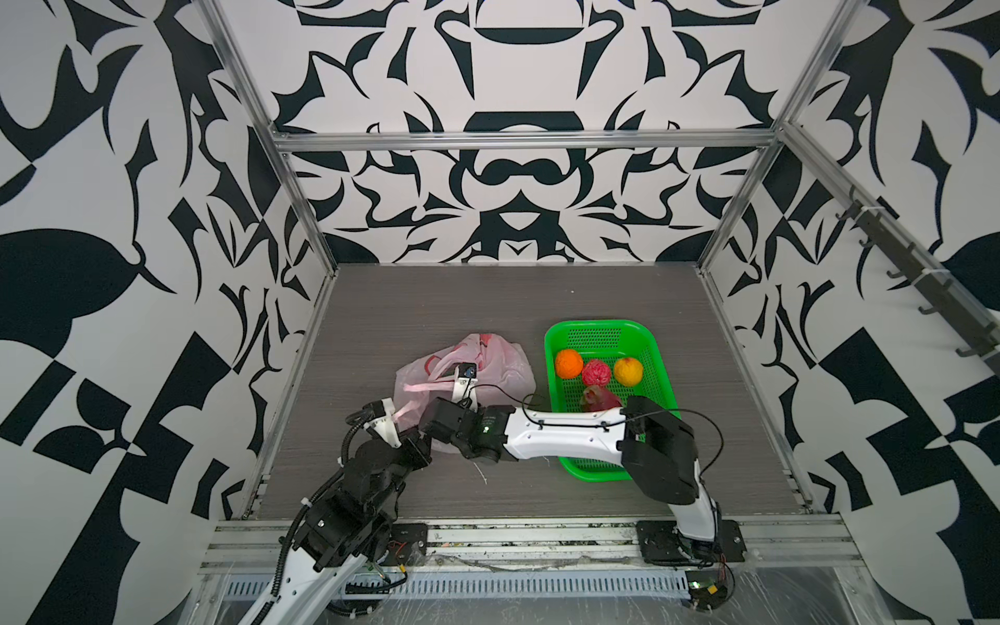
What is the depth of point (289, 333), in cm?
106.8
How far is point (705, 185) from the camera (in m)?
1.091
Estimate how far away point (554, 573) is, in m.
0.730
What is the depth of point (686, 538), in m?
0.645
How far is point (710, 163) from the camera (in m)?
1.026
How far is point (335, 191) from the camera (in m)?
1.089
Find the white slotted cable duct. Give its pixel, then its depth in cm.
(622, 583), 71.6 cm
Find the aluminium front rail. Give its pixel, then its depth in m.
(786, 545), 0.776 m
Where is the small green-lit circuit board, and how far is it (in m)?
(709, 590), 0.713 m
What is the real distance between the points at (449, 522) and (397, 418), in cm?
29.2
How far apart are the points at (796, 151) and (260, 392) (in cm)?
133.9
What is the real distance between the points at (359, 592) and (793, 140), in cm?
129.1
